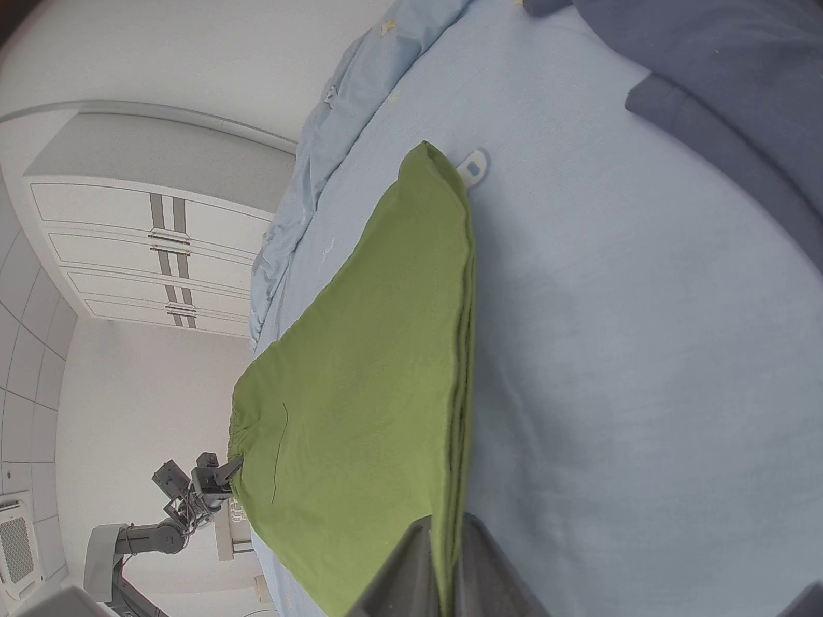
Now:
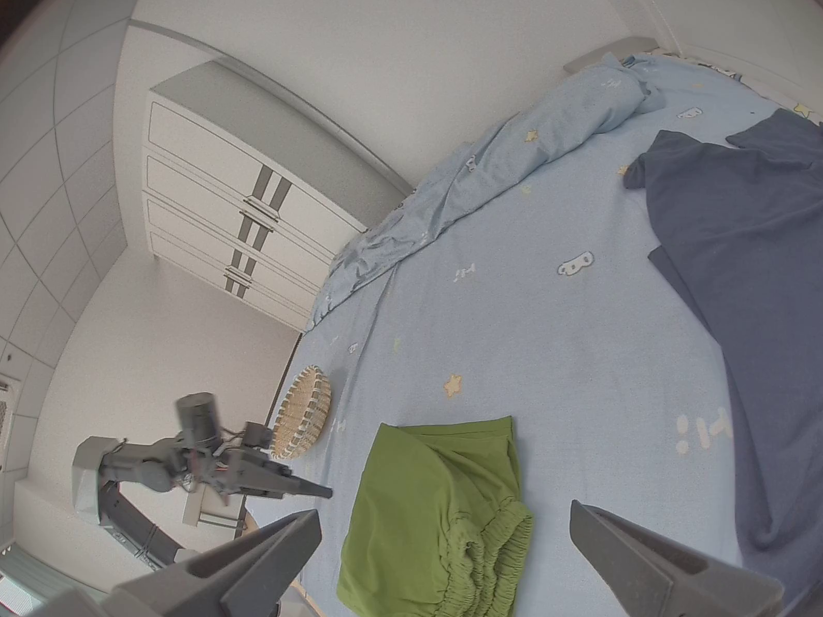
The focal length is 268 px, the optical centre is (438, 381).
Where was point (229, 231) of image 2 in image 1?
[152, 270]
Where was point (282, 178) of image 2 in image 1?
[174, 199]
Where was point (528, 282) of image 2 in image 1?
hidden
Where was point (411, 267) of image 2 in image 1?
[299, 257]
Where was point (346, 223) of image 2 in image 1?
[253, 217]
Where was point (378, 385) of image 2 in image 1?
hidden
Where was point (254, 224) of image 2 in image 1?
[170, 254]
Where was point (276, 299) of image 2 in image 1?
[226, 317]
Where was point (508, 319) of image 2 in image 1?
hidden
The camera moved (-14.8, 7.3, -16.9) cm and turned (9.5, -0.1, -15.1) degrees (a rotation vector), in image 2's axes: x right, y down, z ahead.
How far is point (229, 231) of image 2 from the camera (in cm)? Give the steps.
Match in image 1: (152, 270)
Lens distortion: too large to triangulate
Estimated depth: about 135.6 cm
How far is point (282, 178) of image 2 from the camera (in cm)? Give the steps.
Match in image 1: (174, 199)
Lens distortion: too large to triangulate
Estimated depth: about 103.8 cm
